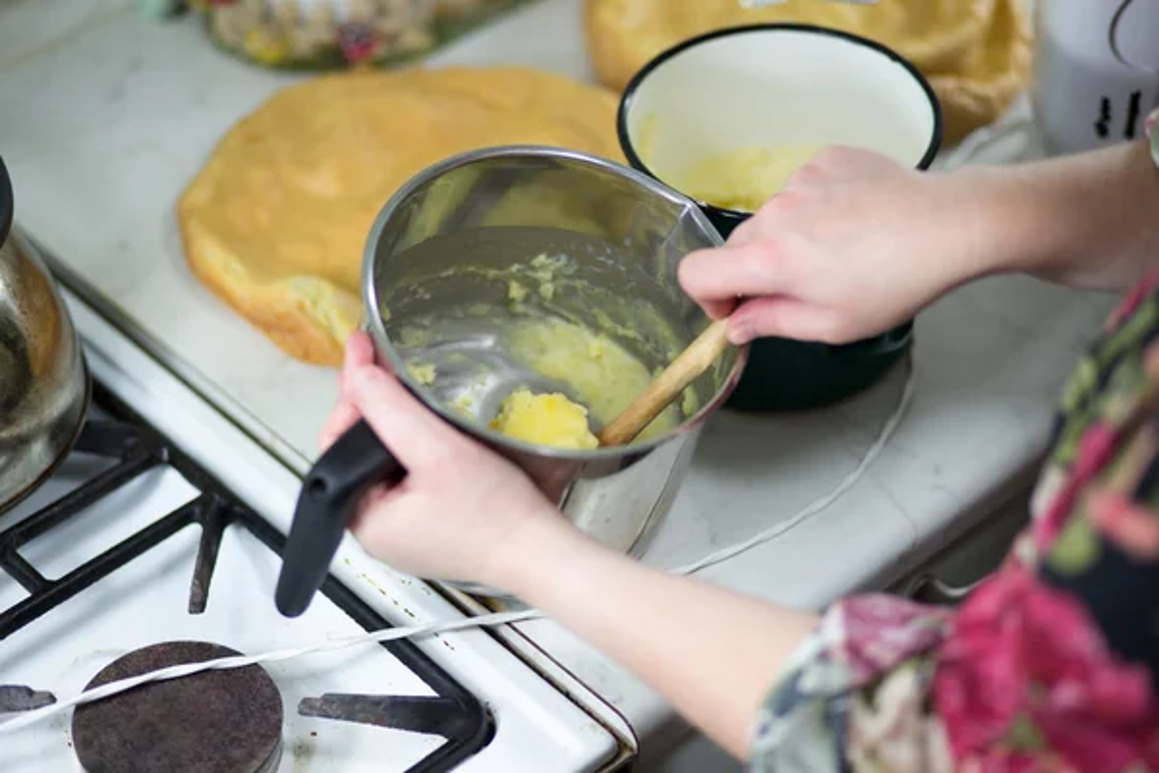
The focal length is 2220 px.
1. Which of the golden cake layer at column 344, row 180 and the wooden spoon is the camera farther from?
golden cake layer
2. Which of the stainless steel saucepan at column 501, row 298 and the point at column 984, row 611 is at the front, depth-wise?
point at column 984, row 611
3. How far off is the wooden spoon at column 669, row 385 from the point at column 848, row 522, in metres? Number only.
0.154
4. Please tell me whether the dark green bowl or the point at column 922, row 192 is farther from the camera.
dark green bowl
